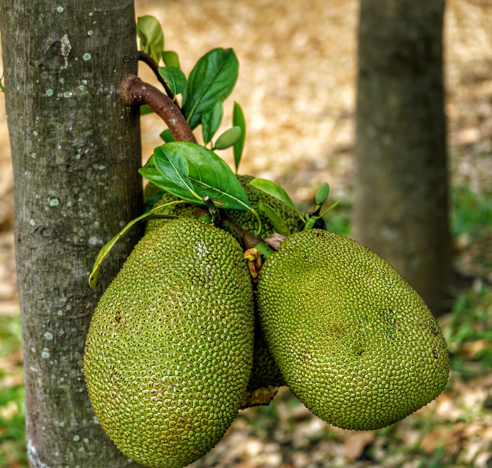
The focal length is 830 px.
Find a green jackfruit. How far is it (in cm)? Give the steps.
Pixel: (349, 332)
Edges: (279, 246), (415, 410)
Size in the image = √((415 - 279)² + (410 - 246)²) = 213 px
Real size ≈ 32.1 cm
Depth = focal length · real size / size in the image = 830 · 32.1 / 213 = 125.1 cm
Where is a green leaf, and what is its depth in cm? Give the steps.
Pixel: (115, 239)
Edges: (89, 276), (179, 201)
Size in the image = √((179 - 89)² + (276 - 201)²) = 117 px
Real size ≈ 17.9 cm
Depth = focal length · real size / size in the image = 830 · 17.9 / 117 = 127.0 cm
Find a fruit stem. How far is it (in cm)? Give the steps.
Pixel: (157, 105)
Edges: (125, 79), (196, 141)
Size in the image = √((196 - 125)² + (141 - 79)²) = 94 px
Real size ≈ 15.0 cm
Depth = focal length · real size / size in the image = 830 · 15.0 / 94 = 132.4 cm
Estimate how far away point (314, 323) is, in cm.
125.0
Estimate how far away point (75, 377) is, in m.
1.321
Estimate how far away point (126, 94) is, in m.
1.278
